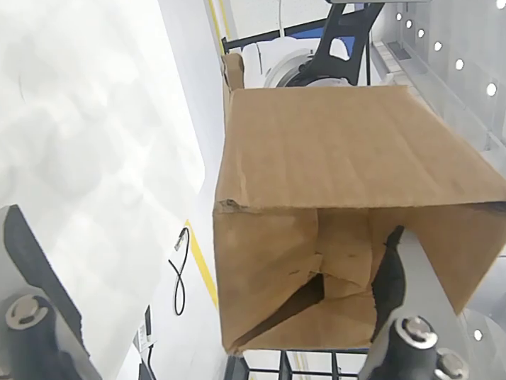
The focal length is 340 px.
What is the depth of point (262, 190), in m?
0.099
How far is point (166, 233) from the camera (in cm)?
52.2
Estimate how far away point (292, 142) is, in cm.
11.9
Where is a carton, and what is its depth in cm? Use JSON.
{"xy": [344, 151], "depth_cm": 11.4}
